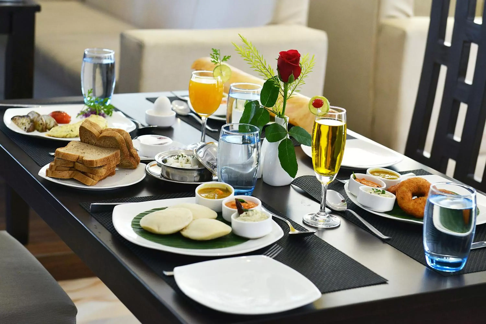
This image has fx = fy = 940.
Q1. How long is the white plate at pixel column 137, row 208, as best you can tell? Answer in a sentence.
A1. Tip to tip, the white plate at pixel column 137, row 208 measures about 0.25 m.

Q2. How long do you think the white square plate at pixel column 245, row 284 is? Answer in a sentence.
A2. The longest visible dimension of the white square plate at pixel column 245, row 284 is 0.20 m.

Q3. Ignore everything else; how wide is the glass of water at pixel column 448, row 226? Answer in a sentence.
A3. To grasp the glass of water at pixel column 448, row 226, the gripper must open about 0.07 m.

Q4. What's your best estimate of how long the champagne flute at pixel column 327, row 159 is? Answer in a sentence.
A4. End to end, the champagne flute at pixel column 327, row 159 spans about 0.20 m.

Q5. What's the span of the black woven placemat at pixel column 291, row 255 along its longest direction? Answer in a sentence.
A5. End to end, the black woven placemat at pixel column 291, row 255 spans about 0.46 m.

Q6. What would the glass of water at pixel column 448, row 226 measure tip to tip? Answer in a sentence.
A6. Measured along its longest side, the glass of water at pixel column 448, row 226 is about 0.13 m.

